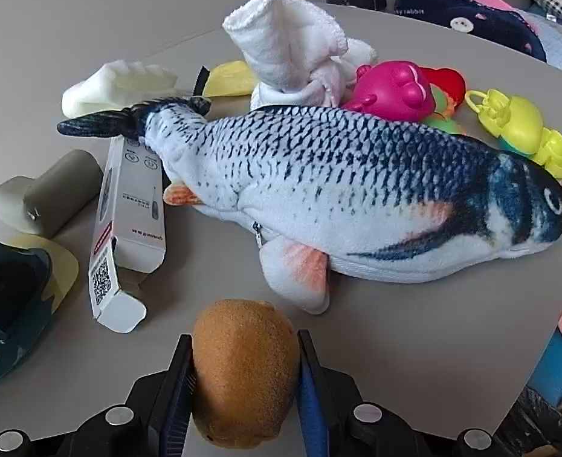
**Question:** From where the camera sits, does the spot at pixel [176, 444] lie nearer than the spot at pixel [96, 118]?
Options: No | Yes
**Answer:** Yes

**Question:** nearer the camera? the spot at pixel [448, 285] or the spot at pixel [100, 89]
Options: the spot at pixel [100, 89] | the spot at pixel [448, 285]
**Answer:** the spot at pixel [448, 285]

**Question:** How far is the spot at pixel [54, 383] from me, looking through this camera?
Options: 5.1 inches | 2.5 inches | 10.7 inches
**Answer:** 5.1 inches

